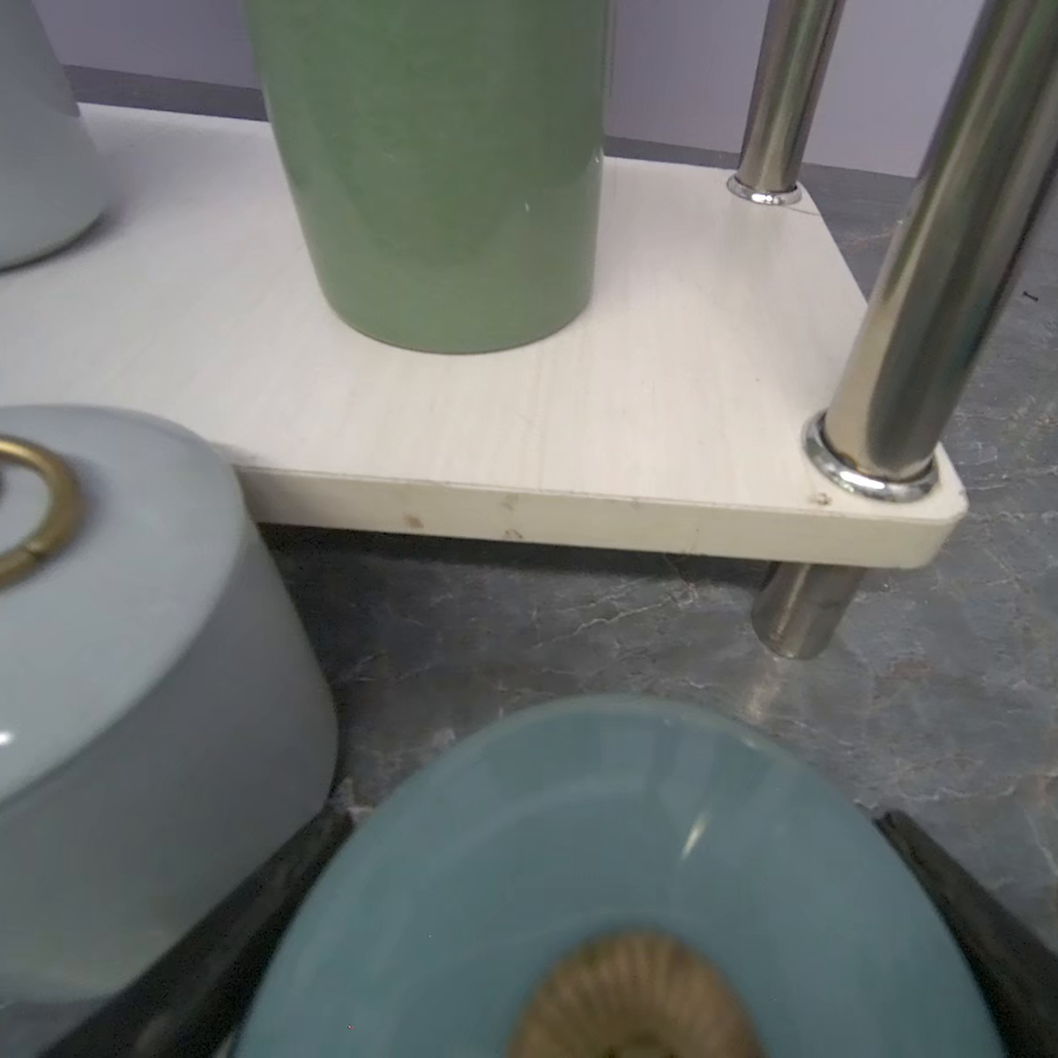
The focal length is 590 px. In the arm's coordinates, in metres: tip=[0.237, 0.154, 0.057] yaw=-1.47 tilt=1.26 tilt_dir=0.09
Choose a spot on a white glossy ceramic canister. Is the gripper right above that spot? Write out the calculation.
White glossy ceramic canister: at (44, 755)
Going straight down, the gripper lands at: (595, 935)
Offset right in the picture ≈ -0.069 m
Offset up in the picture ≈ -0.002 m
Picture right, in the arm's axes = (cos(yaw), sin(yaw)) = (cos(-1.47), sin(-1.47)) = (0.101, -0.995)
Picture up, in the arm's axes = (-sin(yaw), cos(yaw)) = (0.995, 0.101)
Move = offset right · picture right + offset up · picture up = -0.069 · (0.101, -0.995) + (-0.002) · (0.995, 0.101) = (-0.009, 0.068) m
New position = tip + move = (0.237, 0.154) + (-0.009, 0.068) = (0.228, 0.222) m
Distance to move = √((-0.009)² + 0.068²) = 0.069 m
Lined up (within 0.02 m)? 0.069 ≥ 0.02, so no
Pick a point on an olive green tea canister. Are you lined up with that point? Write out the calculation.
Olive green tea canister: at (437, 104)
Going straight down, the gripper lands at: (595, 935)
Offset right in the picture ≈ -0.038 m
Offset up in the picture ≈ 0.102 m
Picture right, in the arm's axes = (cos(yaw), sin(yaw)) = (cos(-1.47), sin(-1.47)) = (0.101, -0.995)
Picture up, in the arm's axes = (-sin(yaw), cos(yaw)) = (0.995, 0.101)
Move = offset right · picture right + offset up · picture up = -0.038 · (0.101, -0.995) + 0.102 · (0.995, 0.101) = (0.098, 0.048) m
New position = tip + move = (0.237, 0.154) + (0.098, 0.048) = (0.335, 0.202) m
Distance to move = √(0.098² + 0.048²) = 0.109 m
Lined up (within 0.02 m)? 0.109 ≥ 0.02, so no
